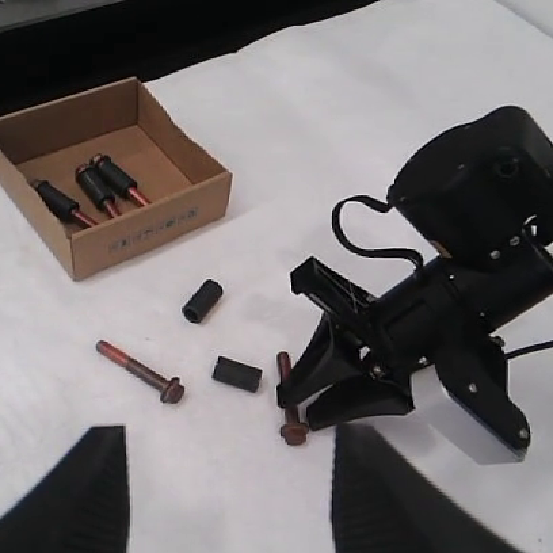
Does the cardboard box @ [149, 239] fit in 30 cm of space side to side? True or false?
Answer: true
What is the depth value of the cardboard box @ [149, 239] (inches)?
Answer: The camera is 21.7 in from the cardboard box @ [149, 239].
